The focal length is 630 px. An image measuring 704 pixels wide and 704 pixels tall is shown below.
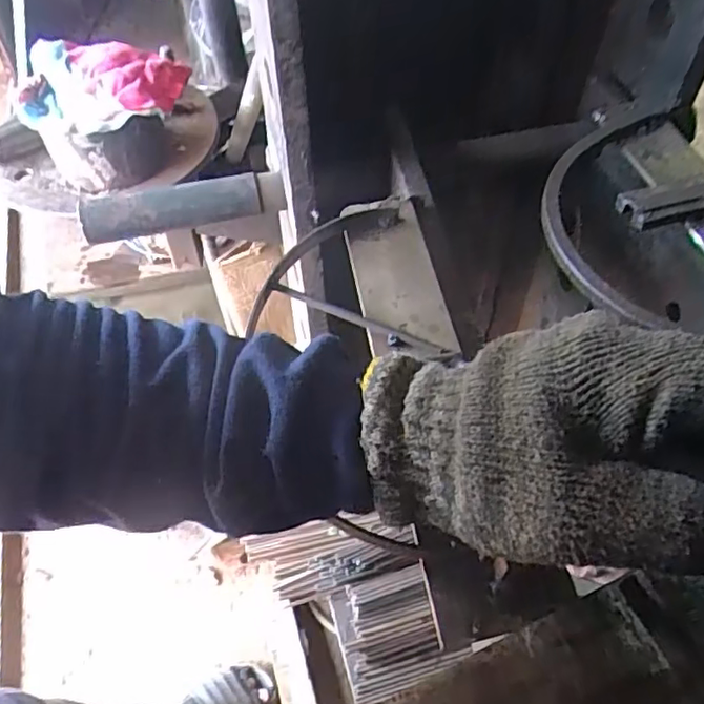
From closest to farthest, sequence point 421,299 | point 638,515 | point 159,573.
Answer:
point 638,515 → point 421,299 → point 159,573

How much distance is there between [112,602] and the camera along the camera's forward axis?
122.1 cm

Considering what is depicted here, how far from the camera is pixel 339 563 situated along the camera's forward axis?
78.7cm

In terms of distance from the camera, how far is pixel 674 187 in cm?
42.7

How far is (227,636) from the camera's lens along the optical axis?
115.2 cm

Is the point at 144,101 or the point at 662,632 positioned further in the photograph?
the point at 144,101

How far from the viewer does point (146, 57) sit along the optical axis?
0.597m

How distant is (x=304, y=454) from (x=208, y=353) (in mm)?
64

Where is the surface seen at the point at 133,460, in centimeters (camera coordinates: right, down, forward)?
(-8.8, 4.4, 25.7)

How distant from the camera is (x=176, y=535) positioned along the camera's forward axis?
4.161ft

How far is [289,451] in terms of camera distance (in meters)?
0.234

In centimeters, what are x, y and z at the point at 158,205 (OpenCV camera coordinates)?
(-14.9, -11.2, 48.6)

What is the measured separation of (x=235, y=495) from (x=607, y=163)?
0.480 m

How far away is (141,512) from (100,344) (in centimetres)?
7.2

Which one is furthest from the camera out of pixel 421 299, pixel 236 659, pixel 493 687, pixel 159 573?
pixel 159 573

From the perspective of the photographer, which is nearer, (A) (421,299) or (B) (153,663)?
(A) (421,299)

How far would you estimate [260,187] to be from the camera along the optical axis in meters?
0.509

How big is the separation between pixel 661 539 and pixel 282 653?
106.7cm

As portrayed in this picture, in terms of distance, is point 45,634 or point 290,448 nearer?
point 290,448

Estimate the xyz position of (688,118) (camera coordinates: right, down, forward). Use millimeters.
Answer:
(293, -203, 551)

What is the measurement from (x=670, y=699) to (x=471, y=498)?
0.100 m

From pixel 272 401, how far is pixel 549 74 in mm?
493

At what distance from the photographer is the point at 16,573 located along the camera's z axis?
1.260 m
